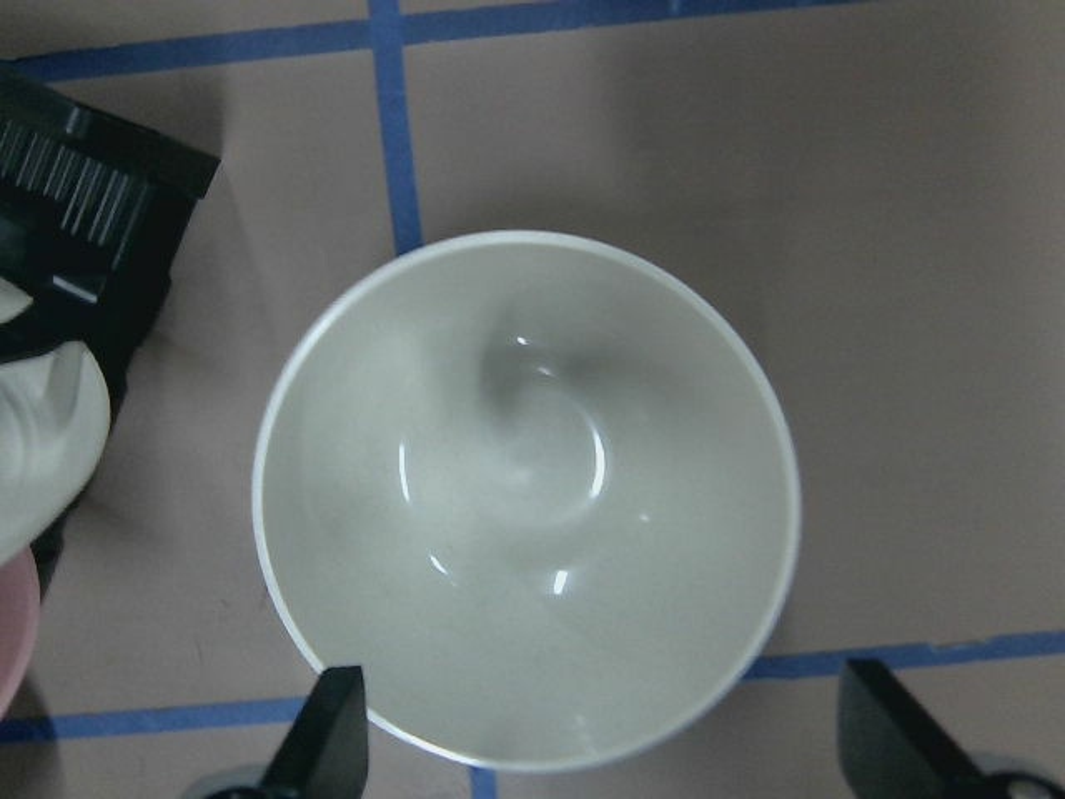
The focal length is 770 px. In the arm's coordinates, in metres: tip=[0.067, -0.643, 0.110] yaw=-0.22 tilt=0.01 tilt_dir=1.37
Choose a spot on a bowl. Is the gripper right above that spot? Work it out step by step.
Bowl: at (526, 475)
Where the gripper would land: (573, 526)
Gap right in the image ≈ -0.017 m
Gap up in the image ≈ 0.020 m
Image right, in the arm's axes = (cos(yaw), sin(yaw)) = (cos(-0.22), sin(-0.22)) = (0.976, -0.218)
Image up, in the arm's axes = (-sin(yaw), cos(yaw)) = (0.218, 0.976)
Move = gap right × image right + gap up × image up = -0.017 × (0.976, -0.218) + 0.020 × (0.218, 0.976) = (-0.012, 0.023) m
New position = tip + move = (0.067, -0.643) + (-0.012, 0.023) = (0.055, -0.620) m
Distance to move = √((-0.012)² + 0.023²) = 0.026 m
Lined up (within 0.02 m)? 0.026 ≥ 0.02, so no
